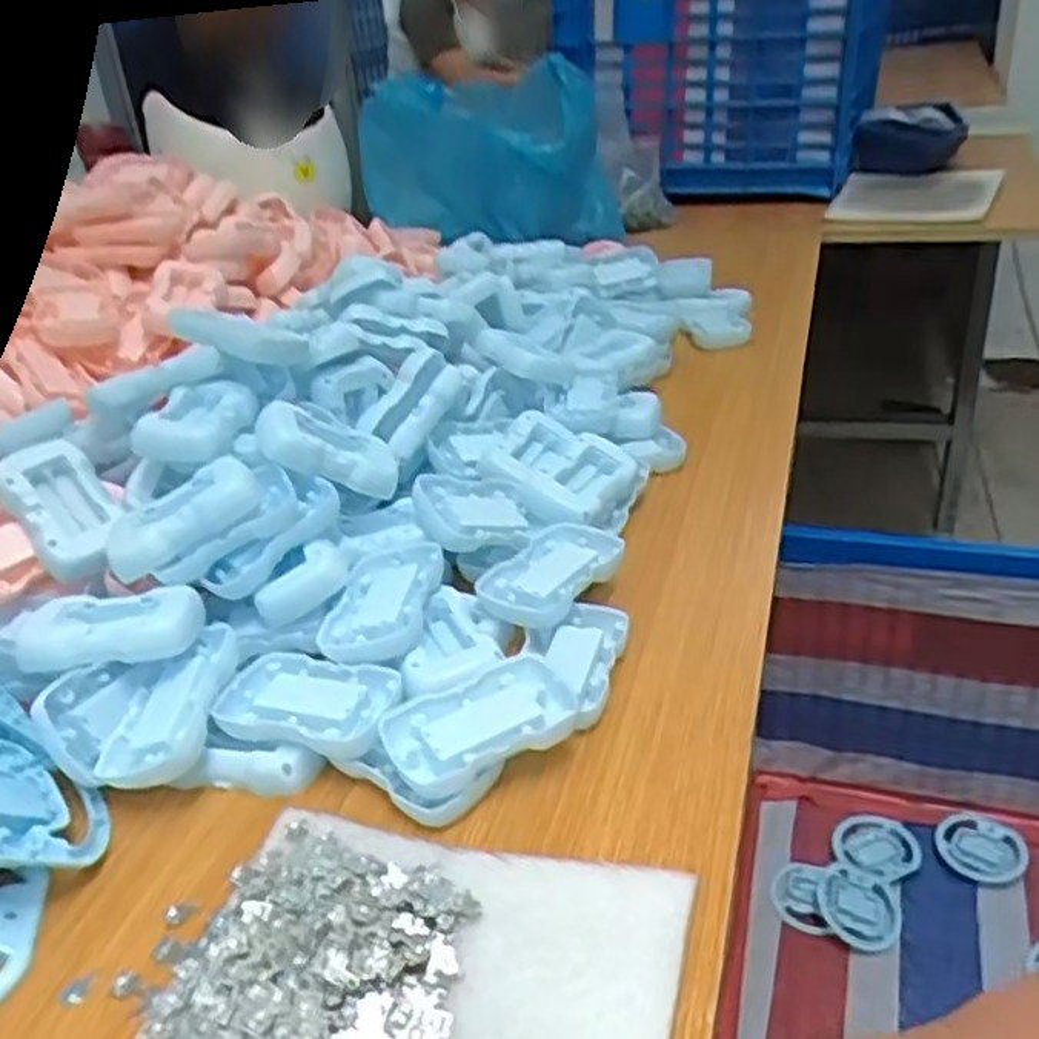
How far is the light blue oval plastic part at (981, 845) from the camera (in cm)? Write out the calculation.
Edges: (935, 828), (1027, 869)
True size ≈ 12.7 cm
Apparent size = √((1027 − 935)² + (869 − 828)²) = 101 px
Focal length ≈ 950 px
Depth = focal length × true size / apparent size = 950 × 12.7 / 101 = 119.5 cm
